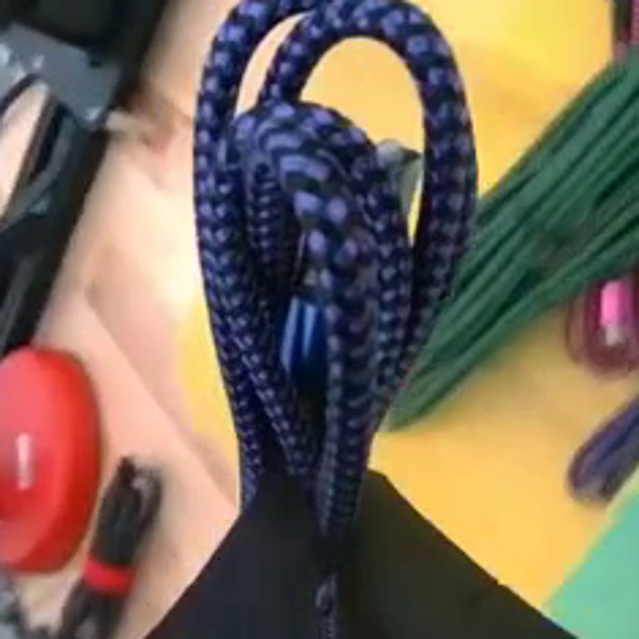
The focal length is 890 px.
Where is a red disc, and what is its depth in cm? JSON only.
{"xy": [33, 420], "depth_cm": 55.0}
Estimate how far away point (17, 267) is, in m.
0.61
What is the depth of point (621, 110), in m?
0.25
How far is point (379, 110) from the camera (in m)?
0.37
